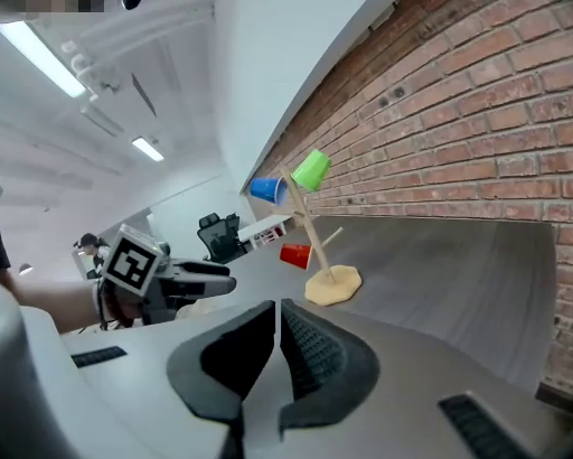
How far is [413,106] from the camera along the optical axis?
0.387 metres

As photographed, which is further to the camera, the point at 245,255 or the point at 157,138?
the point at 157,138

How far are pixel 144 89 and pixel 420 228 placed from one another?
3281 millimetres

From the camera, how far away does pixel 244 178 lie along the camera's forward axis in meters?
2.764

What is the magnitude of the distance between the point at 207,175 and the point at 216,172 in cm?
24.7

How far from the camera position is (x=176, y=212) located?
3944mm

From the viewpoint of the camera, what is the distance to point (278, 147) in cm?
138.5

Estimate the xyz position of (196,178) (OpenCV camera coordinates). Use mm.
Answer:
(-2373, -1325, 3999)

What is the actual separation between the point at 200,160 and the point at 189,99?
195.0 cm

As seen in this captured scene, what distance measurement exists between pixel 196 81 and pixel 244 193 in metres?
2.701

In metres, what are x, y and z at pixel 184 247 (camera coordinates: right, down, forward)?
(-2.745, 0.530, 4.124)

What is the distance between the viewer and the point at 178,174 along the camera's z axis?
382.6cm

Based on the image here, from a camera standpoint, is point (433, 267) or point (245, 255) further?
point (245, 255)

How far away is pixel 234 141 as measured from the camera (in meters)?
2.189

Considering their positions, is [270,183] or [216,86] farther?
[216,86]

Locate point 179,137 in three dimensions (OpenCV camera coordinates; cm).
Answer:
(-246.2, -210.9, 316.2)

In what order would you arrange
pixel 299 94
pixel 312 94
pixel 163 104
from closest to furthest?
pixel 299 94, pixel 312 94, pixel 163 104

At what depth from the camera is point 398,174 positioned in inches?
22.35

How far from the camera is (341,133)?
719mm

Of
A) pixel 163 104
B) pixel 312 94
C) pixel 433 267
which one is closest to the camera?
pixel 433 267

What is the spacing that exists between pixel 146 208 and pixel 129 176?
1021 millimetres

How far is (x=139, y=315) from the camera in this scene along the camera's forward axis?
18.5cm

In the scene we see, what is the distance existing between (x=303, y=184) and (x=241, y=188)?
3.626m
